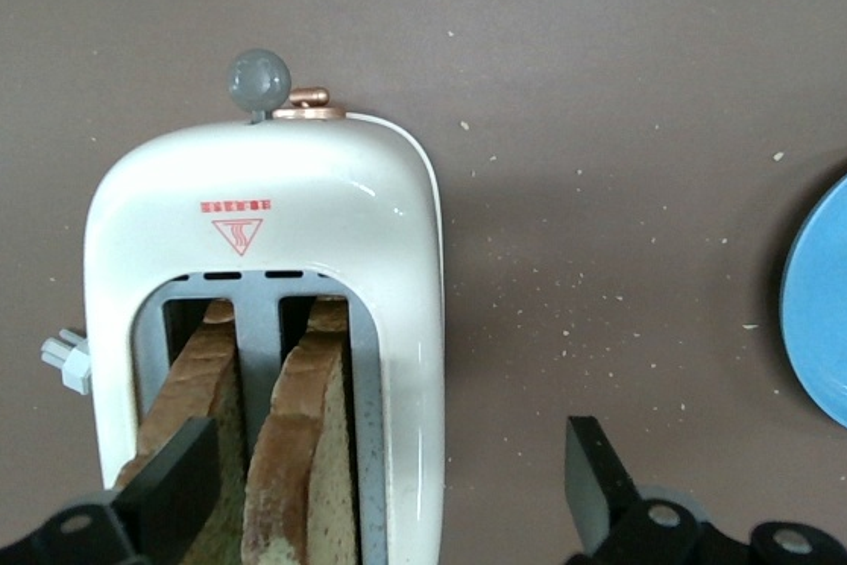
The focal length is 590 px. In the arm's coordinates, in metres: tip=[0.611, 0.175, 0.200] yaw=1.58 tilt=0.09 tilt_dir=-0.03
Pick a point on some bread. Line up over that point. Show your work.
Bread: at (299, 500)
Where the gripper would land: (403, 358)
Offset right in the picture ≈ -0.025 m
Offset up in the picture ≈ -0.013 m
Picture right, in the arm's axes = (cos(yaw), sin(yaw)) = (cos(1.58), sin(1.58)) = (-0.009, 1.000)
Picture up, in the arm's axes = (-sin(yaw), cos(yaw)) = (-1.000, -0.009)
Move = offset right * picture right + offset up * picture up = -0.025 * (-0.009, 1.000) + (-0.013) * (-1.000, -0.009) = (0.013, -0.025) m
Goal = tip + move = (0.611, 0.175) + (0.013, -0.025) = (0.624, 0.150) m
Distance to move = sqrt(0.013^2 + (-0.025)^2) = 0.028 m
Lined up to begin with (within 0.02 m)? 0.028 >= 0.02, so no
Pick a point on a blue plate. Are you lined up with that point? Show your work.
Blue plate: at (846, 295)
Where the gripper would land: (403, 358)
Offset right in the picture ≈ 0.273 m
Offset up in the picture ≈ -0.034 m, ignoring height (the point only appears above the landing spot because of the viewpoint)
Picture right, in the arm's axes = (cos(yaw), sin(yaw)) = (cos(1.58), sin(1.58)) = (-0.009, 1.000)
Picture up, in the arm's axes = (-sin(yaw), cos(yaw)) = (-1.000, -0.009)
Move = offset right * picture right + offset up * picture up = 0.273 * (-0.009, 1.000) + (-0.034) * (-1.000, -0.009) = (0.032, 0.273) m
Goal = tip + move = (0.611, 0.175) + (0.032, 0.273) = (0.643, 0.448) m
Distance to move = sqrt(0.032^2 + 0.273^2) = 0.275 m
Lined up (within 0.02 m)? 0.275 >= 0.02, so no
